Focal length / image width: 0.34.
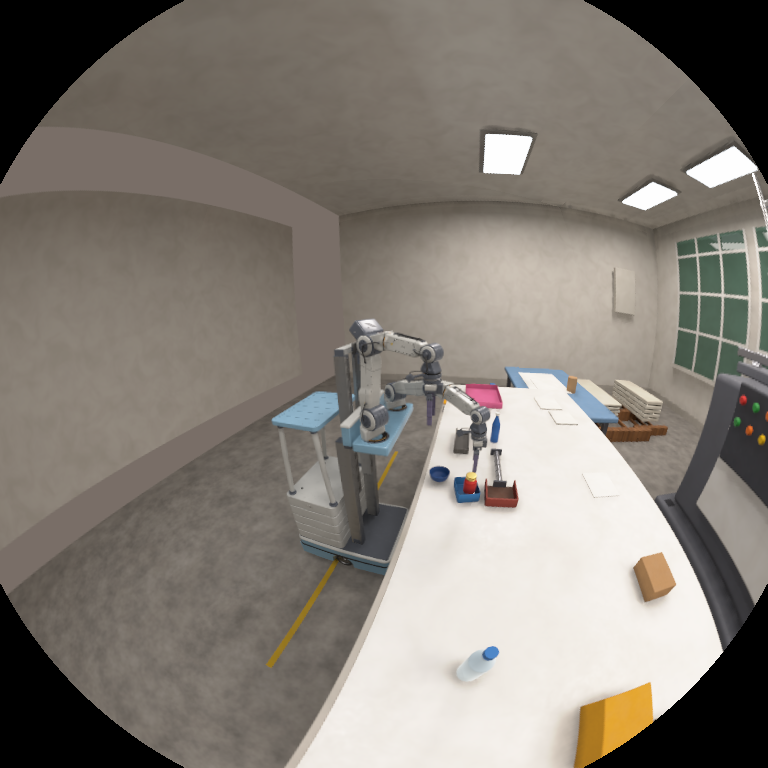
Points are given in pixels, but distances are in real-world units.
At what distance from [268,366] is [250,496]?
400.2 centimetres

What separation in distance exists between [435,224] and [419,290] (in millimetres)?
1545

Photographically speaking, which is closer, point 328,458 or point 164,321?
point 328,458

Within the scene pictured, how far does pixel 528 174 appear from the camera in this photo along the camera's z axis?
111.71 inches

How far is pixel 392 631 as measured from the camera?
536 mm

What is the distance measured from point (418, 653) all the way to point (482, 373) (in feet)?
18.123

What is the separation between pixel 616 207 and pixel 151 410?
923.5 cm

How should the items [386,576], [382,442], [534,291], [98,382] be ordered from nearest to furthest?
1. [386,576]
2. [382,442]
3. [98,382]
4. [534,291]

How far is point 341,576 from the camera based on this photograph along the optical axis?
1.454 metres

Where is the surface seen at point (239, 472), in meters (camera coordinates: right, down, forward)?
(-1.703, 1.043, 2.627)

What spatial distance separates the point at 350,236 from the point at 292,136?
344.5 cm

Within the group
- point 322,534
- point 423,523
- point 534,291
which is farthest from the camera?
point 534,291

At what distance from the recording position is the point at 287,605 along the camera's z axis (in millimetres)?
1179

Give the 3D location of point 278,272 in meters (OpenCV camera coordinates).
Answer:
(-2.589, -2.736, 5.641)

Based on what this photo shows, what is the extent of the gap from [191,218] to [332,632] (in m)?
5.760

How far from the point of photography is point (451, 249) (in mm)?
4882

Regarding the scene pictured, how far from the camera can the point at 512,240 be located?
4.409 meters

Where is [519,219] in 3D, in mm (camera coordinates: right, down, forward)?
(2848, -3457, 4201)

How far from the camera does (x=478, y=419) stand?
97.1 cm

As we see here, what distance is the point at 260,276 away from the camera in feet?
16.681

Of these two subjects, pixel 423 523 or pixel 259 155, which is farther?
pixel 259 155

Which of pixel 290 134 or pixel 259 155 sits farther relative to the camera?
pixel 259 155

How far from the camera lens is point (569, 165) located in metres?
2.188
